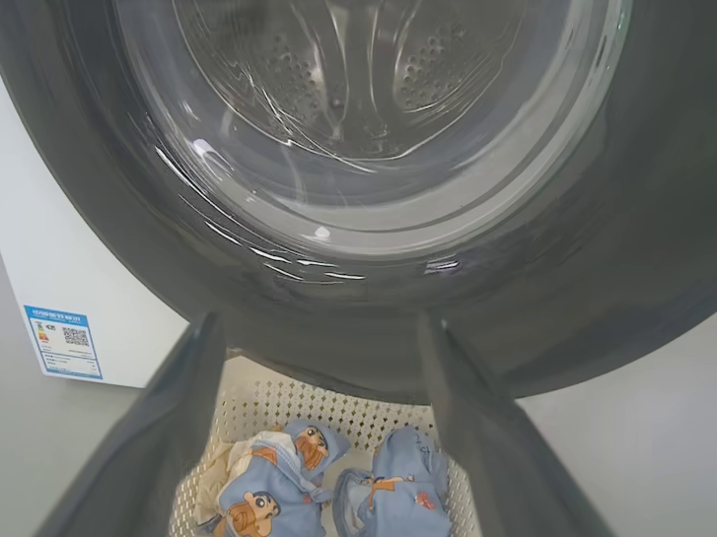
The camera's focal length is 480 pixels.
Please report the distance between the lens and the spot at x=63, y=244. Round it. Spell it out.

forty-four centimetres

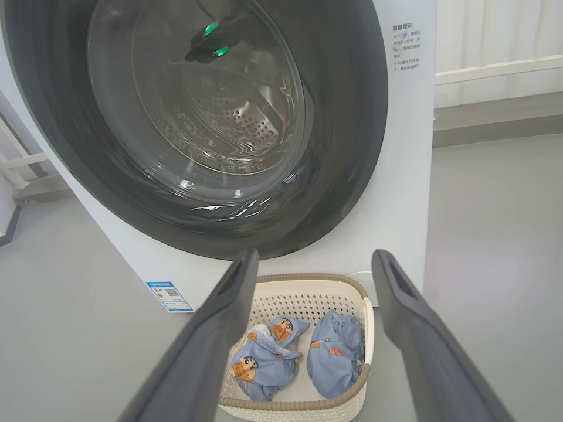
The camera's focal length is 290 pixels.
Please report the distance between the lens and the spot at x=166, y=78. Round it. Spell it out.

forty-three centimetres

